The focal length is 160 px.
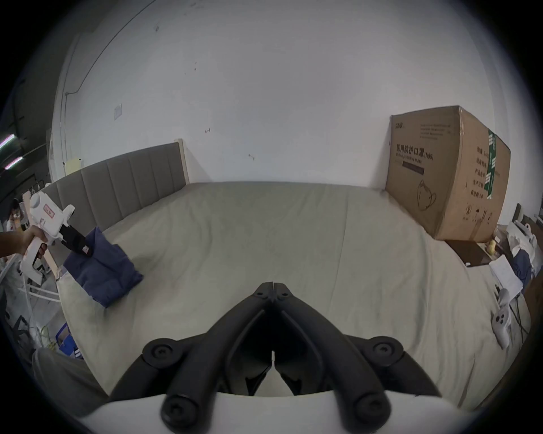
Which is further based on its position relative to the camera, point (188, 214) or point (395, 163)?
point (395, 163)

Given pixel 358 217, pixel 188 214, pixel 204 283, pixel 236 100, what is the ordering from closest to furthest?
pixel 204 283
pixel 358 217
pixel 188 214
pixel 236 100

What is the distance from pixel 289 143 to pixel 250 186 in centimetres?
37.7

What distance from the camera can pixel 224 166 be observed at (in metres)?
1.128

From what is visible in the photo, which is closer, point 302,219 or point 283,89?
point 302,219

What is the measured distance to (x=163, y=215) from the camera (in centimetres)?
65.9

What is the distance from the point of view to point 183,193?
95.6cm

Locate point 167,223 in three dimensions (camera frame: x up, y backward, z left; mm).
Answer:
(-26, -579, 428)

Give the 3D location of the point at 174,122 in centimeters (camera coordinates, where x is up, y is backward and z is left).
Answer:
(78.9, -103.1, 80.9)

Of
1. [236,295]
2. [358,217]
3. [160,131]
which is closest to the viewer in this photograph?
[236,295]

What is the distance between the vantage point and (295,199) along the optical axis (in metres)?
0.751

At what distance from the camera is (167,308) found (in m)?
0.248

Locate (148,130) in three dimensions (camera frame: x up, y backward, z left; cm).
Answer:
(84.1, -109.9, 118.6)

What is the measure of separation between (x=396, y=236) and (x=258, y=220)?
485mm

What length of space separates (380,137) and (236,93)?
98.3 centimetres

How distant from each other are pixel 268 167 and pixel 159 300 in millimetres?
976

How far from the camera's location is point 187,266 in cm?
36.3

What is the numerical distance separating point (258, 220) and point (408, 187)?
76.0cm

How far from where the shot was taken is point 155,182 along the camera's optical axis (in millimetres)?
880

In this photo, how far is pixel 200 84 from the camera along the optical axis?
84.9cm

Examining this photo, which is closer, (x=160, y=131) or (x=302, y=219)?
(x=302, y=219)

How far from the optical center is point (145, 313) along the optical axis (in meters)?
0.225

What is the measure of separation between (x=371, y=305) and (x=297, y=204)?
509 millimetres
